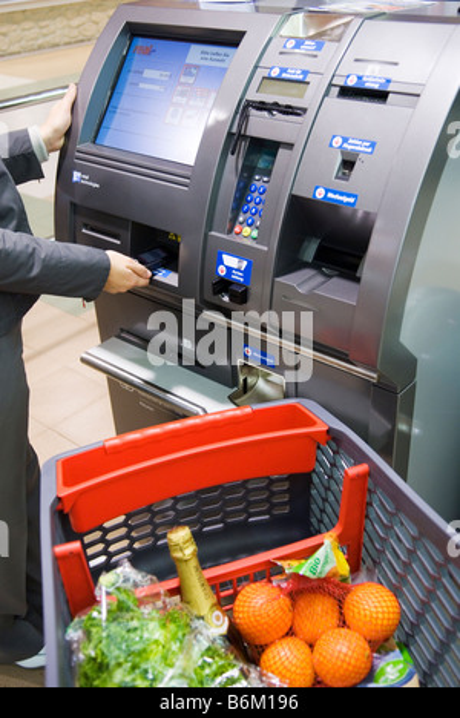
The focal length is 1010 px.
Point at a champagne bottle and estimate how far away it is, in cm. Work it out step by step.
Position in the image: (195, 580)
Endpoints: (174, 528), (218, 634)
Apparent span = √((218 − 174)² + (634 − 528)²) = 115 px
Real span ≈ 16.5 cm
Distance = focal length × real span ÷ apparent span = 1010 × 16.5 ÷ 115 = 144.9 cm
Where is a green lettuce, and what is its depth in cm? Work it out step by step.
Position in the image: (151, 648)
Endpoints: (68, 634), (258, 677)
Apparent span = √((258 − 68)² + (677 − 634)²) = 195 px
Real span ≈ 25.8 cm
Distance = focal length × real span ÷ apparent span = 1010 × 25.8 ÷ 195 = 133.6 cm
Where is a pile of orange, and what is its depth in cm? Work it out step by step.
Position in the image: (316, 631)
Endpoints: (238, 629), (393, 632)
Apparent span = √((393 − 238)² + (632 − 629)²) = 155 px
Real span ≈ 22.3 cm
Distance = focal length × real span ÷ apparent span = 1010 × 22.3 ÷ 155 = 145.3 cm
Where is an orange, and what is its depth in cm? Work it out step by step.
Position in the image: (342, 657)
Endpoints: (313, 662), (371, 652)
Apparent span = √((371 − 313)² + (662 − 652)²) = 59 px
Real span ≈ 8.1 cm
Distance = focal length × real span ÷ apparent span = 1010 × 8.1 ÷ 59 = 138.7 cm
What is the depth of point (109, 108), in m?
2.242
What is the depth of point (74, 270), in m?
1.944
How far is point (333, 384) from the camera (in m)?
1.892
